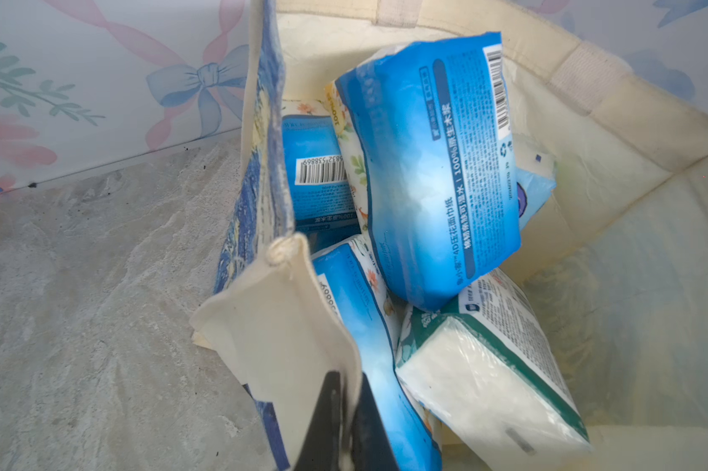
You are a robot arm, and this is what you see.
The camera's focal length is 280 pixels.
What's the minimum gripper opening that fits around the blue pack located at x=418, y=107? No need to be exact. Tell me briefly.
Close to 9 cm.
